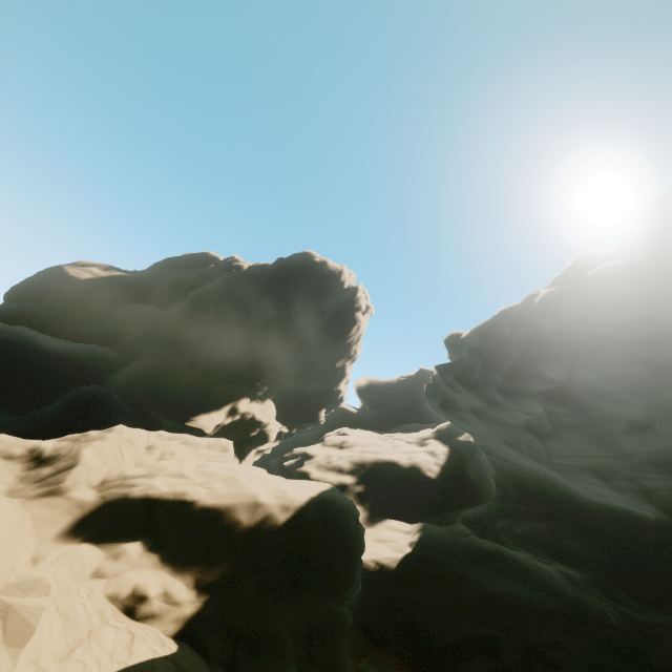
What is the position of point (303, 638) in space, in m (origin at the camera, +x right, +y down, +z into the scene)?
(-0.63, 5.92, 6.57)

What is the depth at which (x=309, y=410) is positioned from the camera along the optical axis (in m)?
45.5

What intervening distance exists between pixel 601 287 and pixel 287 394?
40.2 metres

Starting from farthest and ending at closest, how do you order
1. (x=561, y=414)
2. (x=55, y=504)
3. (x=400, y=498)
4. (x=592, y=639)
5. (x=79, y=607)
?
(x=400, y=498) → (x=592, y=639) → (x=561, y=414) → (x=55, y=504) → (x=79, y=607)

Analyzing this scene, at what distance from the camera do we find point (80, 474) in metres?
7.68

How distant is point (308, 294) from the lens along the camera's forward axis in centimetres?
3859

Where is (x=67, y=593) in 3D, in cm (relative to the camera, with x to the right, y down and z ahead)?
(-419, 402, 525)

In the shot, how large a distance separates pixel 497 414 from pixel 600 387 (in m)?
3.39

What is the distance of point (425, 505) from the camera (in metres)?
27.6

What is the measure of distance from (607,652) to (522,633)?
3069 mm

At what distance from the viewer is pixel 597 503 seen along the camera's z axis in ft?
48.1

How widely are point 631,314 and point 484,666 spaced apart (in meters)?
16.4

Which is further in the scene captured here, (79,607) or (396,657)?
(396,657)

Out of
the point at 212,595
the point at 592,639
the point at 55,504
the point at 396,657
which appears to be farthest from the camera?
the point at 396,657

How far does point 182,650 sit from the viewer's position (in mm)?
5078

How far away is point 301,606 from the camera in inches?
275

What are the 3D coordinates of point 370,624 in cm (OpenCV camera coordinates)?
(179, 1515, 1766)

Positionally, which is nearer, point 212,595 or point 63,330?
point 212,595

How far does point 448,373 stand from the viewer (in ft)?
39.5

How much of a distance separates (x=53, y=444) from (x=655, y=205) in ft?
59.6

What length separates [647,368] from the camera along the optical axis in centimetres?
818

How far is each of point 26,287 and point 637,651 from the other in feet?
192

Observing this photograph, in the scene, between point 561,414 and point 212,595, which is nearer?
point 212,595
